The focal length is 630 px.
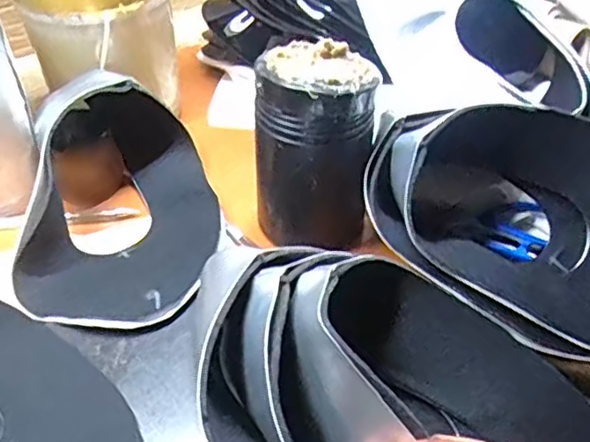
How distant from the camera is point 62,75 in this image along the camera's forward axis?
0.571 metres

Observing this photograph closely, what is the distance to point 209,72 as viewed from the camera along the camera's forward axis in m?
0.720

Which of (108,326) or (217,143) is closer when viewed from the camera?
(108,326)

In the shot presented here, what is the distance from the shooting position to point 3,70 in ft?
1.577

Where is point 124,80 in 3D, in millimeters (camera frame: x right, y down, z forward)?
(-145, -119, 534)

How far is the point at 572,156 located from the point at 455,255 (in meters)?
0.116

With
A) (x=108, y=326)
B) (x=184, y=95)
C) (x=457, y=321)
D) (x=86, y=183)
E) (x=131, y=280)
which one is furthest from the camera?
(x=184, y=95)

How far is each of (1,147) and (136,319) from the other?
0.196 metres

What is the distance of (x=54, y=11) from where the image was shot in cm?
53.2

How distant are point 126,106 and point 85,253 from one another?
0.446 ft

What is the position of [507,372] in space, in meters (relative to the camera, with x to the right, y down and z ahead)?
(0.127, 0.090, 0.377)

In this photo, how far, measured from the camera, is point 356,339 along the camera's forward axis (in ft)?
1.341

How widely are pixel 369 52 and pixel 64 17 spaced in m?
0.262

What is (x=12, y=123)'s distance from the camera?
0.506 metres

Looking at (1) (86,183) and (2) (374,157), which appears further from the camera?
(1) (86,183)

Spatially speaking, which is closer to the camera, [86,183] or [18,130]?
[18,130]

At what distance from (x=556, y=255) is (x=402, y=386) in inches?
7.09

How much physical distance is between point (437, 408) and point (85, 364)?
231 millimetres

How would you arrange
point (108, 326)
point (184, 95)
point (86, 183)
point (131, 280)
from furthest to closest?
1. point (184, 95)
2. point (86, 183)
3. point (131, 280)
4. point (108, 326)

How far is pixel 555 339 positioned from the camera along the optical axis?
424 mm

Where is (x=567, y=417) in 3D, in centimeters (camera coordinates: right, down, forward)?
(15.5, 11.2, 35.9)

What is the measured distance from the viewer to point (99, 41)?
55.4 cm

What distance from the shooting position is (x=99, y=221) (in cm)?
55.9
